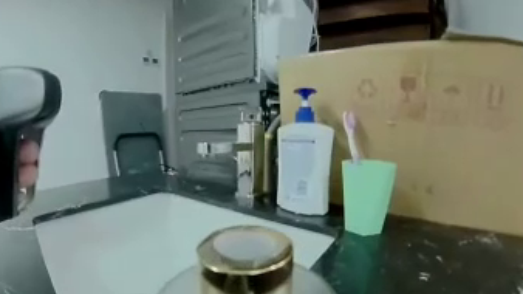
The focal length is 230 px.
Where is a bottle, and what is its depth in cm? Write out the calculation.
Position in the image: (305, 143)
Opposite edges: (279, 149), (332, 153)
Size in the image = √((332 - 279)² + (153 - 149)²) = 53 px
Physical size ≈ 8.4 cm
Distance = focal length × physical size / size in the image = 230 × 8.4 / 53 = 36.5 cm
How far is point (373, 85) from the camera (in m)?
0.319
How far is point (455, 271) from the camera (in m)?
0.184
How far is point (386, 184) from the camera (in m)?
0.275
